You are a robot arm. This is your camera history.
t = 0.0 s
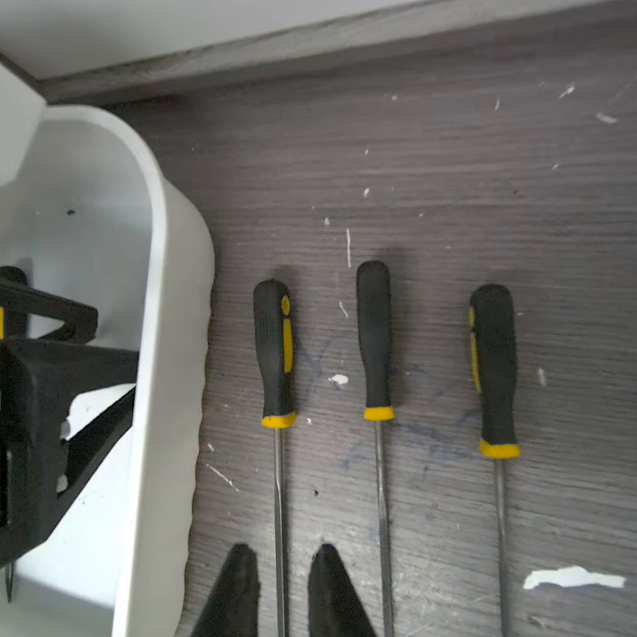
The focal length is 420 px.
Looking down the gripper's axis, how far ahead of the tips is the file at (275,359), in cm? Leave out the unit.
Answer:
9.5
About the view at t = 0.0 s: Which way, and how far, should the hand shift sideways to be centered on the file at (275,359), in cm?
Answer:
left: 0.8
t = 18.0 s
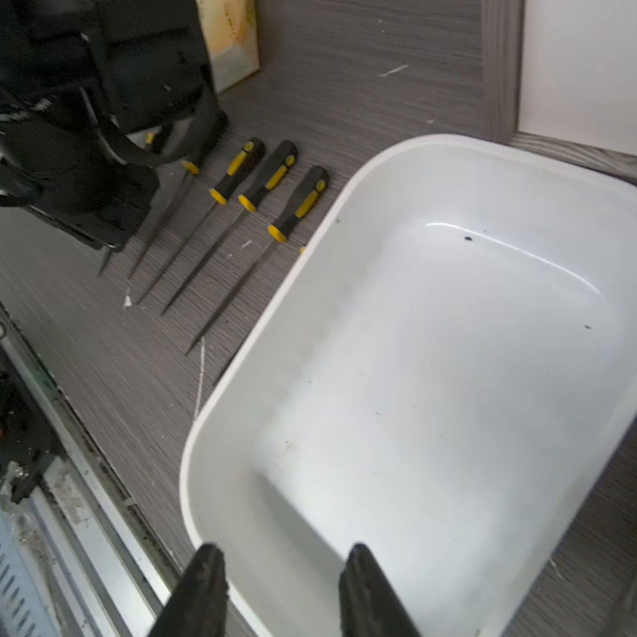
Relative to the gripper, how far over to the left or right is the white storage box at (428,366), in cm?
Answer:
right: 8.0
